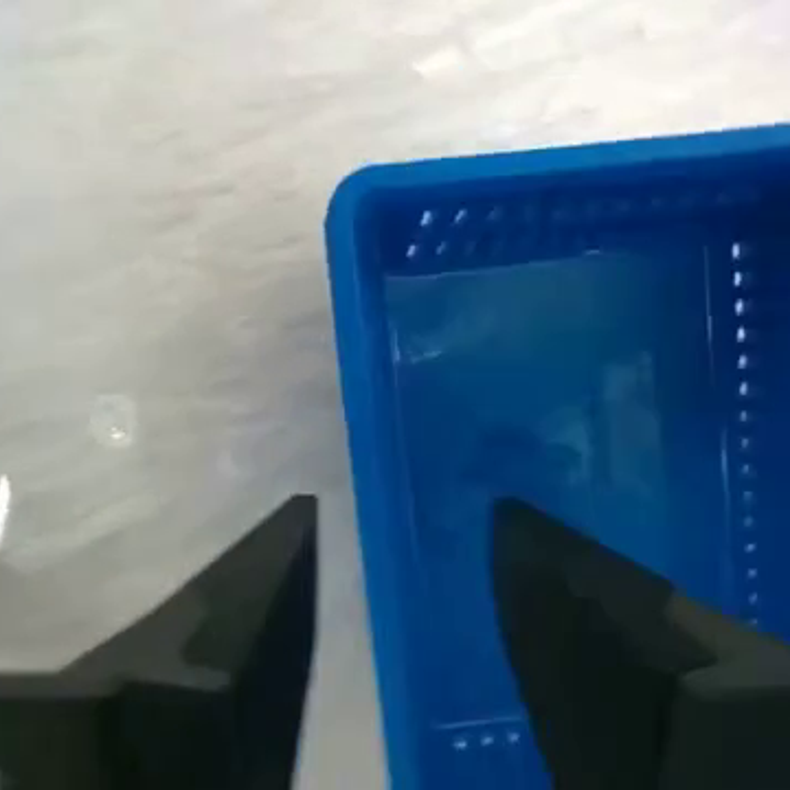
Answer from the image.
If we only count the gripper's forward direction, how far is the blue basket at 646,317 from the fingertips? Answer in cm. About 6.4 cm
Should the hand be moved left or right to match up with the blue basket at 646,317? Right
